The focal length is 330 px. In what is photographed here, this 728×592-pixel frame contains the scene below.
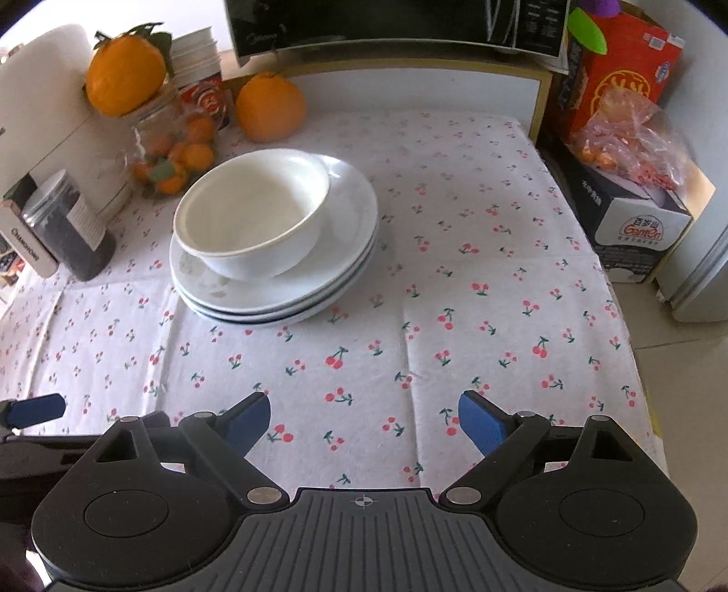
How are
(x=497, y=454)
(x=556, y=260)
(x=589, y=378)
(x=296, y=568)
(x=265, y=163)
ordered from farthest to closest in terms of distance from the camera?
1. (x=556, y=260)
2. (x=265, y=163)
3. (x=589, y=378)
4. (x=497, y=454)
5. (x=296, y=568)

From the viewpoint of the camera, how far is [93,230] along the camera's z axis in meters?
0.28

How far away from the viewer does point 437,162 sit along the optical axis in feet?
1.21

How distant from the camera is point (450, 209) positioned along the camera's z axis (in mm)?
322

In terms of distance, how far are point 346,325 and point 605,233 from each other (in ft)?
1.85

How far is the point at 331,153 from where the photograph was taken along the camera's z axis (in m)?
0.39

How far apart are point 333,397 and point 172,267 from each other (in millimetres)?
164

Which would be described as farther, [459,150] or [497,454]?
[459,150]

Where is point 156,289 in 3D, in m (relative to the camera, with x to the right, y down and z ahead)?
(-0.201, -0.024, 0.285)

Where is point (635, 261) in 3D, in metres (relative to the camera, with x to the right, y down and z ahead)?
(0.598, -0.117, 0.568)

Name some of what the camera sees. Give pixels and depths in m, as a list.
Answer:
- bowl (253, 214): 0.259 m
- plastic bag (628, 146): 0.432 m

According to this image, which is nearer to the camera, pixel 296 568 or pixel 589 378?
pixel 296 568

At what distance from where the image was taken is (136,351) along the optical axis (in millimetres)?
251

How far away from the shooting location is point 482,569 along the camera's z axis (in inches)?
1.48

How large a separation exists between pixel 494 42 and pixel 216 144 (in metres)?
0.40

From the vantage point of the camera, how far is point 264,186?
0.26 meters

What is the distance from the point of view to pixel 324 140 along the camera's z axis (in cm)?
40.6
